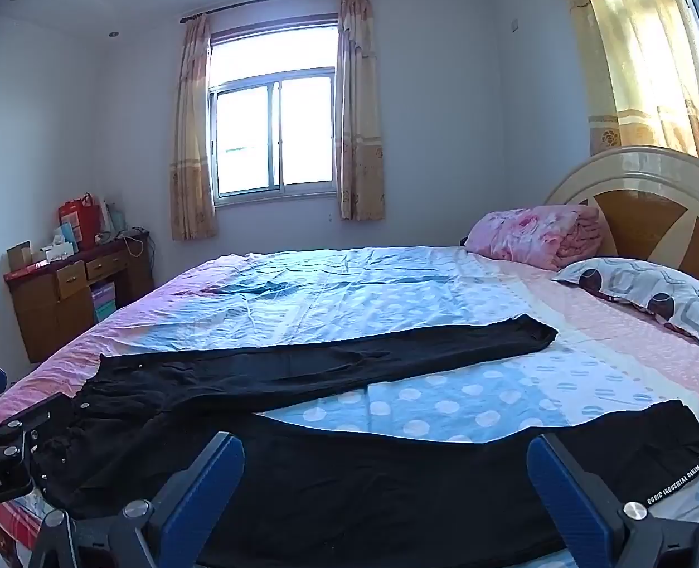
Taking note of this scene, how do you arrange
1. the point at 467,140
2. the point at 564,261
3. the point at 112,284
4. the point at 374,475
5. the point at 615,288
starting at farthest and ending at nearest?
1. the point at 467,140
2. the point at 112,284
3. the point at 564,261
4. the point at 615,288
5. the point at 374,475

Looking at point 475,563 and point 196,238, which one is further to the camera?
point 196,238

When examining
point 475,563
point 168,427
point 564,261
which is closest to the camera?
point 475,563

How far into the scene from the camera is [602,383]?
37.4 cm

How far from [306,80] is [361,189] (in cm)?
105.4

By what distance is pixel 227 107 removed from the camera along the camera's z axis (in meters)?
2.415

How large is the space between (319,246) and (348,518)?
7.736 feet

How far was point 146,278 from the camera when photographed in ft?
8.047

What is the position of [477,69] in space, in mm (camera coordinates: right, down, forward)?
(936, -1747, 2195)

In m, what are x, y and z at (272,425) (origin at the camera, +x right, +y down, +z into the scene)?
(-0.100, 0.173, 0.396)

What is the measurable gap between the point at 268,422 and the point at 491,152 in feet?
8.446

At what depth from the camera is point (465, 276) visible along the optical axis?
1068mm

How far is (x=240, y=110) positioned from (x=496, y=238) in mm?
2209

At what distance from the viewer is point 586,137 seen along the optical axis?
1.313 meters

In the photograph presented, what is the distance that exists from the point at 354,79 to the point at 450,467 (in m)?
2.505

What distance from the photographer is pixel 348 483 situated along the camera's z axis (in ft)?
0.976

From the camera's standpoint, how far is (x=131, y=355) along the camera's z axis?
577mm

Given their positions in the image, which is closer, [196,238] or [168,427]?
[168,427]

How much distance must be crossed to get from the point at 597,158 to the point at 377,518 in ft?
5.478

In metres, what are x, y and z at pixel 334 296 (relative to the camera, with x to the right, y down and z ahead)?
(-0.040, 0.033, 0.926)

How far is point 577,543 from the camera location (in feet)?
0.174

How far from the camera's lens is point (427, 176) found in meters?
2.416

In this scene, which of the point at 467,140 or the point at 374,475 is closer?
the point at 374,475
